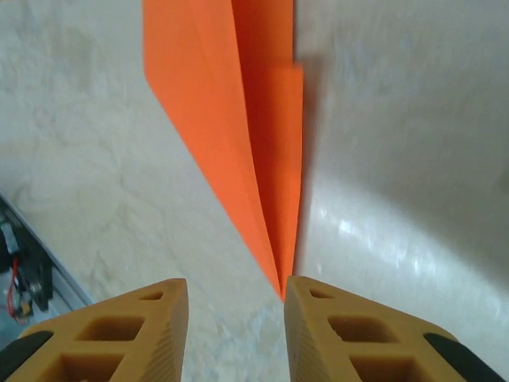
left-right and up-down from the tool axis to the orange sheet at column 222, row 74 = 0.7 cm left, 4.0 cm up.
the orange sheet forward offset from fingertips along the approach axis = 8.8 cm.
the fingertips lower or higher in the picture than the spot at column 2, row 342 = Higher.
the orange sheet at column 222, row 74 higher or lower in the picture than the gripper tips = Higher.
